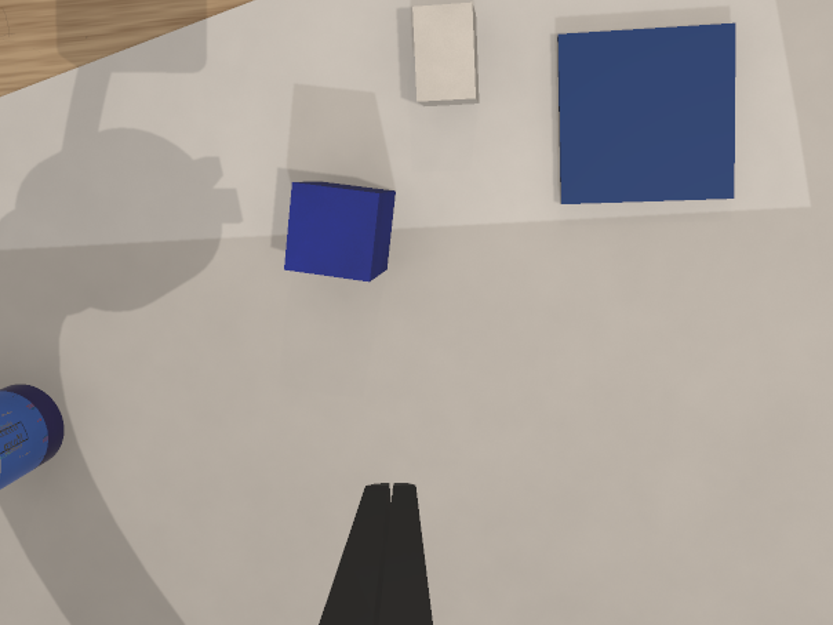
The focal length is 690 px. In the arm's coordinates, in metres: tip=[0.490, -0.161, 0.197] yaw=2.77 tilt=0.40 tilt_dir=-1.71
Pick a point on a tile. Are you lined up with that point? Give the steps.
Tile: at (647, 115)
Where the gripper would land: (491, 255)
Offset right in the image ~ 0.085 m
Offset up in the image ~ 0.075 m
Image right, in the arm's axes = (cos(yaw), sin(yaw)) = (cos(2.77), sin(2.77)) = (-0.932, 0.363)
Image up, in the arm's axes = (-sin(yaw), cos(yaw)) = (-0.363, -0.932)
Move = offset right * image right + offset up * image up = 0.085 * (-0.932, 0.363) + 0.075 * (-0.363, -0.932) = (-0.106, -0.039) m
Target = tip + move = (0.490, -0.161) + (-0.106, -0.039) = (0.384, -0.200) m
Length of the move = sqrt((-0.106)**2 + (-0.039)**2) = 0.113 m
Lined up (within 0.02 m)? 0.113 >= 0.02, so no
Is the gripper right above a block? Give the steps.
Block: at (339, 229)
Where the gripper would land: (491, 255)
Offset right in the image ~ -0.074 m
Offset up in the image ~ 0.020 m
Image right, in the arm's axes = (cos(yaw), sin(yaw)) = (cos(2.77), sin(2.77)) = (-0.932, 0.363)
Image up, in the arm's axes = (-sin(yaw), cos(yaw)) = (-0.363, -0.932)
Move = offset right * image right + offset up * image up = -0.074 * (-0.932, 0.363) + 0.020 * (-0.363, -0.932) = (0.062, -0.046) m
Target = tip + move = (0.490, -0.161) + (0.062, -0.046) = (0.552, -0.207) m
Length of the move = sqrt(0.062**2 + (-0.046)**2) = 0.077 m
Lined up (within 0.02 m)? 0.077 >= 0.02, so no
